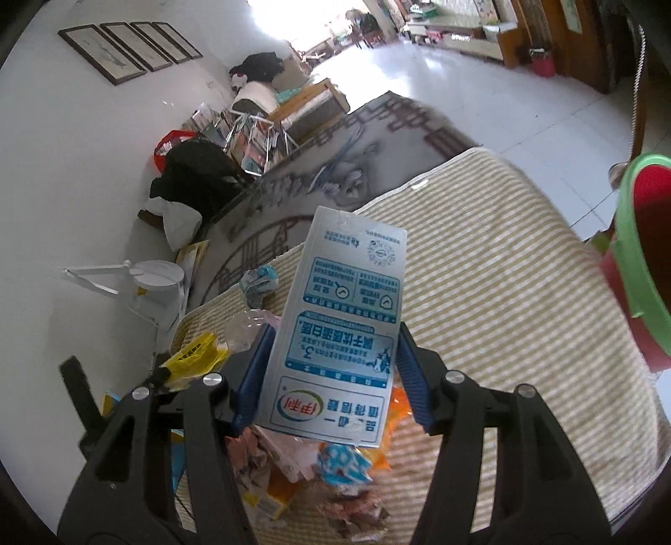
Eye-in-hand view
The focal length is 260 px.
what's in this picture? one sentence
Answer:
A black gripper with blue pads is holding a white and blue carton above a striped cloth with crumpled wrappers on it, inside a room.
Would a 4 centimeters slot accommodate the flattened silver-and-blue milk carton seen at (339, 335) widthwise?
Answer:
no
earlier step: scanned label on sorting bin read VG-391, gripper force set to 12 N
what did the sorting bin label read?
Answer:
VG-391
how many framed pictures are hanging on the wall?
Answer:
four
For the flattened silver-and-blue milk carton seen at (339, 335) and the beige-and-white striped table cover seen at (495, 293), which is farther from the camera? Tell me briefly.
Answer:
It would be the beige-and-white striped table cover.
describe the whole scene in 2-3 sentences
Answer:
A gripper holds a white and blue printed carton over a beige and white striped cloth, with colourful crumpled packaging scattered beneath it. A green-rimmed bucket is at the right, and a white fan-like or lamp-like object stands near the wall at the left. Further back are framed pictures, piles of belongings and a shiny tiled floor leading to a bright opening.
